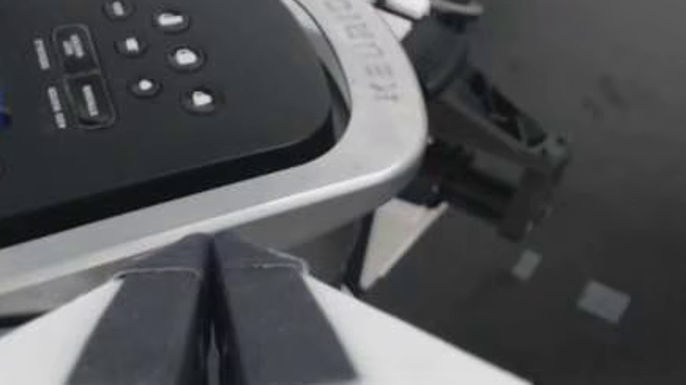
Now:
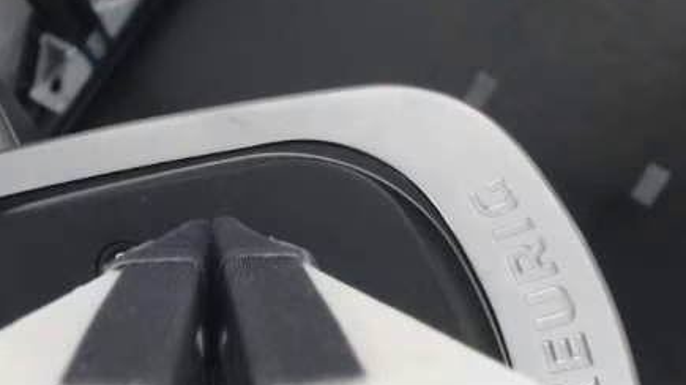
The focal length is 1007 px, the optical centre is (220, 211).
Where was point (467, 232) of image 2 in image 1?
[320, 16]
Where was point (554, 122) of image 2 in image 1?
[450, 233]
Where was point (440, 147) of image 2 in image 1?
out of view
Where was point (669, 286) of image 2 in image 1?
[548, 351]
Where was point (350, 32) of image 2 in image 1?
hidden
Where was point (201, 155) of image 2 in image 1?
out of view
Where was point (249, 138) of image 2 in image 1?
out of view
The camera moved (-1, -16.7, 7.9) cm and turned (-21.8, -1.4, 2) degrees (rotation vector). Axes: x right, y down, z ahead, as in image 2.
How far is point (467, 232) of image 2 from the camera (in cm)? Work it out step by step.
Match in image 1: (320, 16)
Lens distortion: small
With the camera's turn undone = (320, 16) rotated by (21.8, 1.4, -2) degrees = (349, -443)
Parallax in y = -443 - 232 = -675 px
Pixels from centre = -443 - 211 = -654 px
Depth = (focal length * move down - pixels from centre * move ahead) / parallax = (1007 * (-16.7) - (-654) * 7.9) / (-675) = (-16816.9 - (-5166.6)) / (-675) = -11650.3 / (-675) = 17.3 cm
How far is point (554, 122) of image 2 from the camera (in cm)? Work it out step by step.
Match in image 1: (450, 233)
Lens distortion: small
With the camera's turn undone = (450, 233) rotated by (21.8, 1.4, -2) degrees = (487, -177)
Parallax in y = -177 - 122 = -299 px
Pixels from centre = -177 - 211 = -388 px
Depth = (focal length * move down - pixels from centre * move ahead) / parallax = (1007 * (-16.7) - (-388) * 7.9) / (-299) = (-16816.9 - (-3065.2)) / (-299) = -13751.7 / (-299) = 46.0 cm
